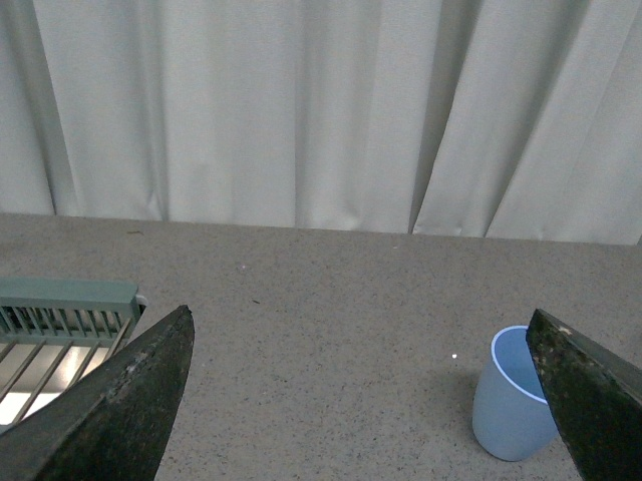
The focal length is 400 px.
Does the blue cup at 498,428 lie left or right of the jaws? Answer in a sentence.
The side of the gripper that the blue cup at 498,428 is on is the right.

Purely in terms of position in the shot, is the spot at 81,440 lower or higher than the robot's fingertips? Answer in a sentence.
In the shot, the spot at 81,440 appears lower than the robot's fingertips.

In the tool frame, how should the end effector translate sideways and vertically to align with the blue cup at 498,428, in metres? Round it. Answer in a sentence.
The alignment correction needed for the blue cup at 498,428 in the gripper's frame is 0.14 metres to the right and 0.23 metres down.

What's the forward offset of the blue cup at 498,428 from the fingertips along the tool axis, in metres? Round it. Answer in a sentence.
The blue cup at 498,428 lies ahead of the gripper tips, along the gripper axis, by 0.13 metres.

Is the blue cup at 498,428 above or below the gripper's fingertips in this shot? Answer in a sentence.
In the shot, the blue cup at 498,428 is below the gripper's fingertips.

